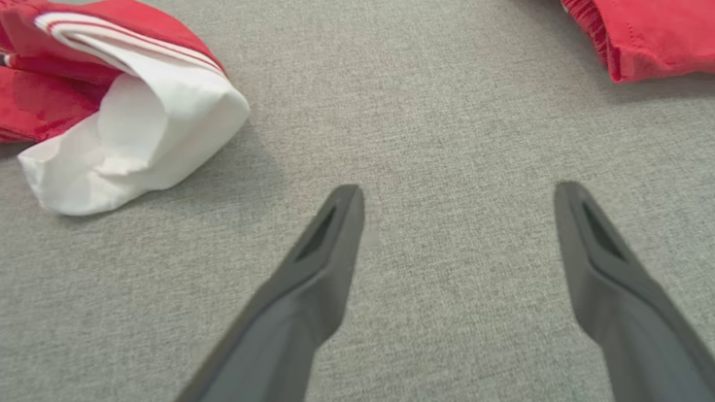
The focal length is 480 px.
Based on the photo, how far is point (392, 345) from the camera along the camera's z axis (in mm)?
165

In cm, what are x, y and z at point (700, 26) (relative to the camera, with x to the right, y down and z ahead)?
(16.6, -8.4, 20.2)

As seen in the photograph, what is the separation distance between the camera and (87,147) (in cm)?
21.5

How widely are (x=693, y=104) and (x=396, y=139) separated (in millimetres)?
152

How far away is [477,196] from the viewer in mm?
195

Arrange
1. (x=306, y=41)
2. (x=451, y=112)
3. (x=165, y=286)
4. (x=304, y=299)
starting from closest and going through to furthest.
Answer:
(x=304, y=299)
(x=165, y=286)
(x=451, y=112)
(x=306, y=41)

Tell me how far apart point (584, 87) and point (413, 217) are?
0.120 m

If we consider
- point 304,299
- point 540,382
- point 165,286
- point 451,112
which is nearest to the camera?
point 304,299

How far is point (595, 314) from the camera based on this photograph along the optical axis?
3.20 inches

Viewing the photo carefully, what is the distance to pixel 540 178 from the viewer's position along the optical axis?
19.7cm

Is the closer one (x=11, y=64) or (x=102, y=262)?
(x=102, y=262)

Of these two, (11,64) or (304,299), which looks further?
(11,64)

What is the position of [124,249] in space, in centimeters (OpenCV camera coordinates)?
(-8.8, 1.8, 20.2)

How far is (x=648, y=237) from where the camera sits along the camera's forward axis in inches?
6.87

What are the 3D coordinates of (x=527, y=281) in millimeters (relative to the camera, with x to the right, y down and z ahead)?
(62, 30, 171)

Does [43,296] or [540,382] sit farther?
[43,296]

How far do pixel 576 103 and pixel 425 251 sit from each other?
11.3 centimetres

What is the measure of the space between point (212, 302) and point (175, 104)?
2.83 inches

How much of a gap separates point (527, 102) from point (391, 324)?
13.0 centimetres

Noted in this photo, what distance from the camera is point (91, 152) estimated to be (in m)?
0.214

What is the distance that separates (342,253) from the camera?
0.314 ft

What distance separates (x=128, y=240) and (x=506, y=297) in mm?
147

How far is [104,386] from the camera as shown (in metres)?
0.172
